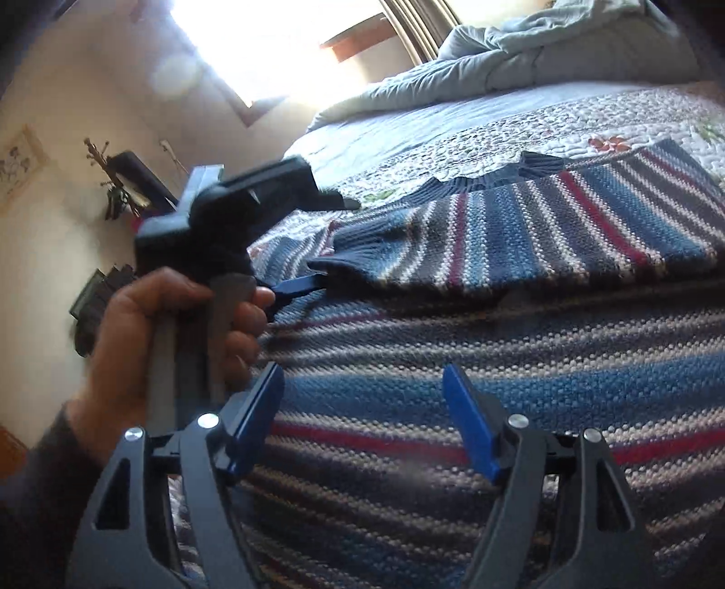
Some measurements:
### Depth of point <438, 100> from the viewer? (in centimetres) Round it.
Approx. 66 cm

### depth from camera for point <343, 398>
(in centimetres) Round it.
Approx. 17 cm

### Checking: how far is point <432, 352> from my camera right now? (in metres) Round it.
Approx. 0.16 m

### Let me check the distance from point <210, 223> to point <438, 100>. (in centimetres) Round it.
Approx. 81 cm

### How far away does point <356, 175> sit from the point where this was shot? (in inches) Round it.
Approx. 22 in

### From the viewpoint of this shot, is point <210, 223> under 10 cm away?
Nope

